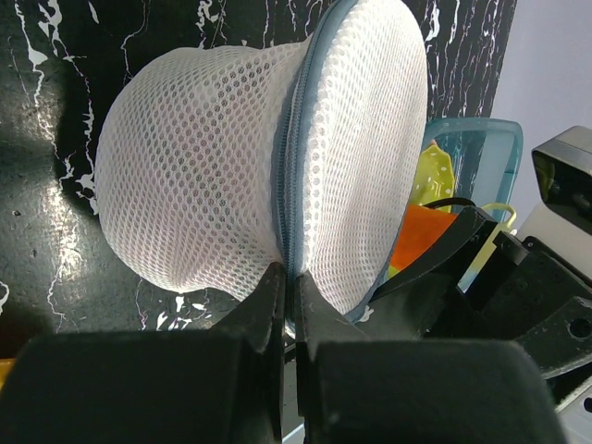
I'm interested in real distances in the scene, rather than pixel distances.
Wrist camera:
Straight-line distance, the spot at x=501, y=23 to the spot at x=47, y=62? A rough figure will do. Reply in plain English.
The spot at x=501, y=23 and the spot at x=47, y=62 are 64 cm apart.
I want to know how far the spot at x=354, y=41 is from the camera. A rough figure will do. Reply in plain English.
Seen from the camera, the spot at x=354, y=41 lies at a depth of 13 cm.
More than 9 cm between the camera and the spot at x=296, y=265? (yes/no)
yes
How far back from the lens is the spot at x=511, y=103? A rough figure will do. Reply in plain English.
The spot at x=511, y=103 sits 65 cm from the camera.
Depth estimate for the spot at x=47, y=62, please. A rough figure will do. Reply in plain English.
The distance between the lens and the spot at x=47, y=62 is 19 cm.
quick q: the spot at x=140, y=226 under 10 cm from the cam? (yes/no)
no
